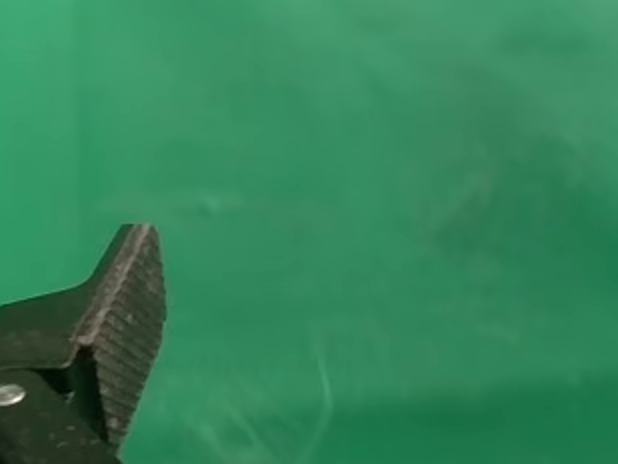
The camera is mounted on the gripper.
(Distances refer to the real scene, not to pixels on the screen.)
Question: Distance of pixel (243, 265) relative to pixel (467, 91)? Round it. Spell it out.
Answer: eleven centimetres

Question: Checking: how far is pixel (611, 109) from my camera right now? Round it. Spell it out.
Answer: thirty-five centimetres

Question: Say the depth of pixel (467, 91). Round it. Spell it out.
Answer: thirty-five centimetres

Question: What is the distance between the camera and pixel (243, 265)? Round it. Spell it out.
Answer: thirty-two centimetres

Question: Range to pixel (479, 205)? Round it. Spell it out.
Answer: thirty-three centimetres

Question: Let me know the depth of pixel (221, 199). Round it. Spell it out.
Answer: thirty-two centimetres

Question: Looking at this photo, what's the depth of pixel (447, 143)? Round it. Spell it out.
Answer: thirty-four centimetres

